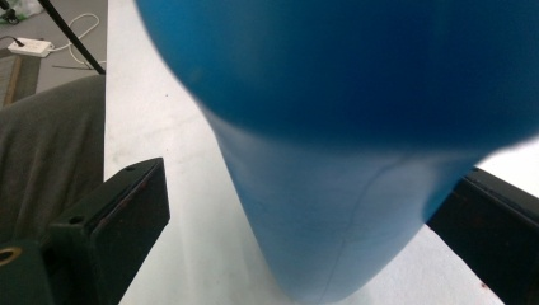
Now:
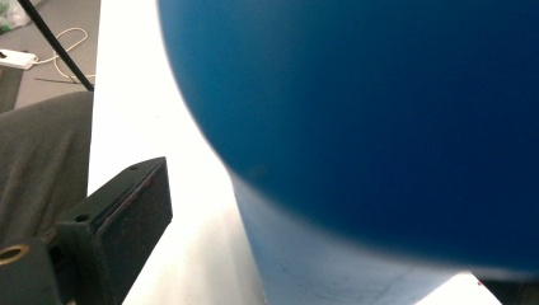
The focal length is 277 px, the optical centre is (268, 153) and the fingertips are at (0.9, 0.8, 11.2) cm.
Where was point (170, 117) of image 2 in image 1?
[179, 97]
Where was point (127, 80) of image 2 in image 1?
[136, 62]
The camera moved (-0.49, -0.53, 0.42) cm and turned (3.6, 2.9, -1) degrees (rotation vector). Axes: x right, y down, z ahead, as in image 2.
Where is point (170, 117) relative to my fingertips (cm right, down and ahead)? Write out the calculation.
Match in image 1: (179, 97)
Lens distortion: small
Without the rotation = (179, 97) rotated by (-3.6, -2.9, 1) degrees = (165, 112)
Disparity in x = 165 - 170 = -5 px, too small to triangulate
Estimated depth ≈ 23.3 cm
Right of the camera = (x - centre x) × depth / focal length = (170 - 268) × 23.3 / 277 = -8.2 cm
Down from the camera = (y - centre y) × depth / focal length = (117 - 153) × 23.3 / 277 = -3.0 cm
Offset = (right, down, depth) - fingertips = (-8.2, -3.0, 23.3) - (0.9, 0.8, 11.2) = (-9.1, -3.8, 12.1) cm
Between the fingers? no
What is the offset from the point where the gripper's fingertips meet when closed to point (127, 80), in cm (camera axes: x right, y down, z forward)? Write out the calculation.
Match in image 1: (136, 62)
Lens distortion: small
Without the rotation = (136, 62) rotated by (-3.6, -2.9, 1) degrees = (123, 76)
Disparity in x = 123 - 127 = -4 px, too small to triangulate
Estimated depth ≈ 26.3 cm
Right of the camera = (x - centre x) × depth / focal length = (127 - 268) × 26.3 / 277 = -13.4 cm
Down from the camera = (y - centre y) × depth / focal length = (80 - 153) × 26.3 / 277 = -6.9 cm
Offset = (right, down, depth) - fingertips = (-13.4, -6.9, 26.3) - (0.9, 0.8, 11.2) = (-14.3, -7.7, 15.1) cm
Between the fingers? no
